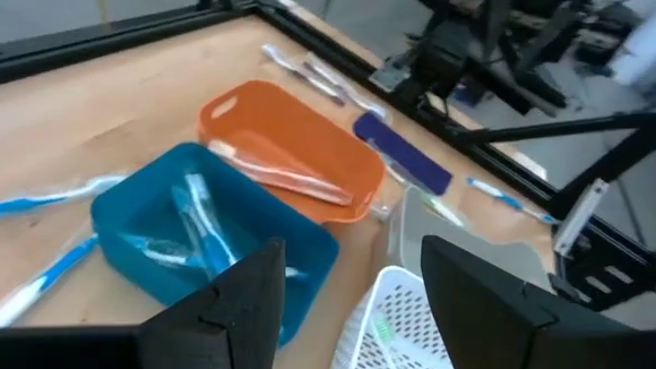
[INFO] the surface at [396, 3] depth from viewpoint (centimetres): 365.2
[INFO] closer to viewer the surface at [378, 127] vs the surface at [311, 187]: surface at [311, 187]
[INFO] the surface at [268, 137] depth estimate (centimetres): 48.8
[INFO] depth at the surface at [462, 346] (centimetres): 8.3
